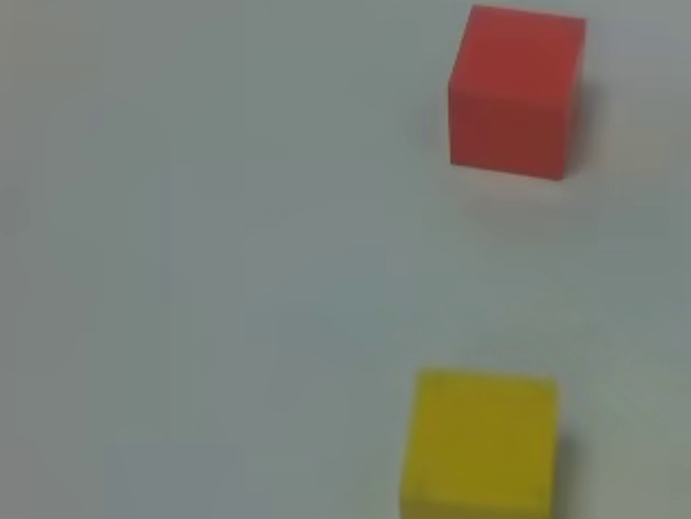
**Question:** Give me the depth of the red cube near (517, 93). (in cm) A rough figure will do.
**Answer:** 42 centimeters

**Question:** Give me the depth of the yellow cube near (480, 469). (in cm) A rough figure will do.
**Answer:** 34 centimeters

**Question:** Give me the depth of the point at (623, 102). (in cm) A rough figure will do.
**Answer:** 46 centimeters

**Question:** Give me the depth of the point at (625, 1). (in cm) A rough figure will do.
**Answer:** 49 centimeters

**Question:** Give me the depth of the point at (405, 138). (in cm) A rough figure will do.
**Answer:** 46 centimeters

**Question:** Give me the depth of the point at (60, 312). (in cm) A rough figure will do.
**Answer:** 43 centimeters

**Question:** How far does the point at (625, 1) sit from the red cube near (517, 93)? (in cm) A rough figure will do.
**Answer:** 9 centimeters

**Question:** From this vantage point, how far off is the point at (360, 215)? (in cm) A rough figure will do.
**Answer:** 44 centimeters

